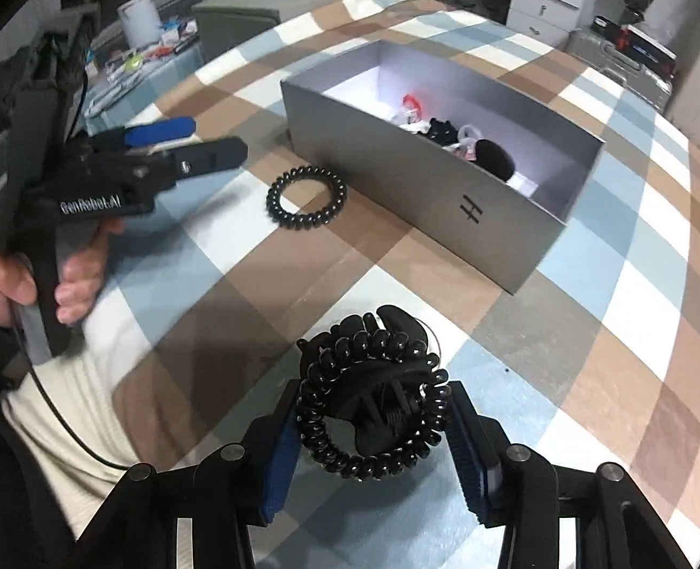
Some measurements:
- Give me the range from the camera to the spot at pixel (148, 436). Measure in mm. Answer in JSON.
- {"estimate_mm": 145}
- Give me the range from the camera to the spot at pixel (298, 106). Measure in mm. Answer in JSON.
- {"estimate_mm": 186}
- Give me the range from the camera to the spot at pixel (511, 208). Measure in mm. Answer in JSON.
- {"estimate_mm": 128}
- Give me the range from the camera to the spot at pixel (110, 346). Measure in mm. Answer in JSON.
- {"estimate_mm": 172}
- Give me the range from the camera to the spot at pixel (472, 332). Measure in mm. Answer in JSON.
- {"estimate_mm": 161}
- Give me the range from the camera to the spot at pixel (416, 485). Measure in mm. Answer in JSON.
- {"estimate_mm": 128}
